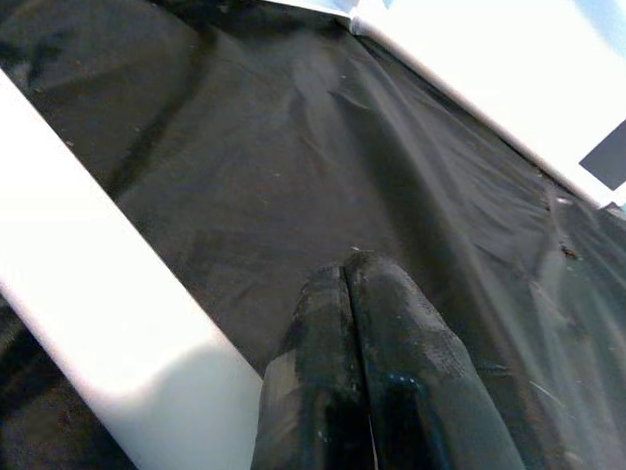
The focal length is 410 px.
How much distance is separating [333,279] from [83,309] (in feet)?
0.222

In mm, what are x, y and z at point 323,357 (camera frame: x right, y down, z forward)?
(2, 19, 63)

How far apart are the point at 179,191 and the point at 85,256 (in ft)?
0.167

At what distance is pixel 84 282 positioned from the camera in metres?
0.109

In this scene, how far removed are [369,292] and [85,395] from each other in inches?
2.97

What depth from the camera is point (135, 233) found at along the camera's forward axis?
0.415 feet

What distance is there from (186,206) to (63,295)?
0.193ft

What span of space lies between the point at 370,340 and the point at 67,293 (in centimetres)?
8.4

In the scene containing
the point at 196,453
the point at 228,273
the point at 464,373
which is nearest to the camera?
the point at 464,373

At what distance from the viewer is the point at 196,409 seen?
98 millimetres

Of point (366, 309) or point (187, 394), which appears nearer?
point (366, 309)

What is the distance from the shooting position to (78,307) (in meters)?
0.105

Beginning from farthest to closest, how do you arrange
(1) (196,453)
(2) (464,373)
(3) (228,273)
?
(3) (228,273) → (1) (196,453) → (2) (464,373)

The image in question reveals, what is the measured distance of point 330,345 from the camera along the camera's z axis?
0.065 metres

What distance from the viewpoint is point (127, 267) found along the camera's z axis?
11.7 cm

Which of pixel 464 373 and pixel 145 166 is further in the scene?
pixel 145 166

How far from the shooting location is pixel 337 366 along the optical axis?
0.062 m

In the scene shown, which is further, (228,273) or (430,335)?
(228,273)

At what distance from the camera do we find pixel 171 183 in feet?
0.519

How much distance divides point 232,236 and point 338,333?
98 millimetres

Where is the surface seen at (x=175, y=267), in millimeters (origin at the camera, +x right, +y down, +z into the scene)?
(-47, 11, 138)

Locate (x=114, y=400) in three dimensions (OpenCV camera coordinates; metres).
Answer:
(-0.047, 0.039, 0.096)

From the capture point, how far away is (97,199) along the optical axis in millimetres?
128
